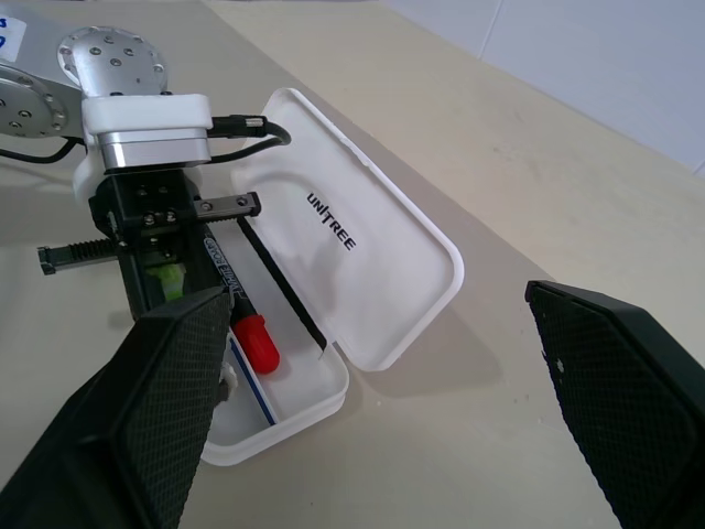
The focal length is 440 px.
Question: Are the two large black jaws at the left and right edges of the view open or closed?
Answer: Open, wide apart

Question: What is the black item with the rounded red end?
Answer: A marker pen

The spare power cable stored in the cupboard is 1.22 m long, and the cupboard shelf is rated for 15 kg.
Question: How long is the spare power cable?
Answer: The spare power cable is 1.22 m long.

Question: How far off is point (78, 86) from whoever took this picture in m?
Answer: 0.226m

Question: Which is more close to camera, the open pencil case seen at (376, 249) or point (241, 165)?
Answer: the open pencil case seen at (376, 249)

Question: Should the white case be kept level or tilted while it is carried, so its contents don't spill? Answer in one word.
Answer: Level

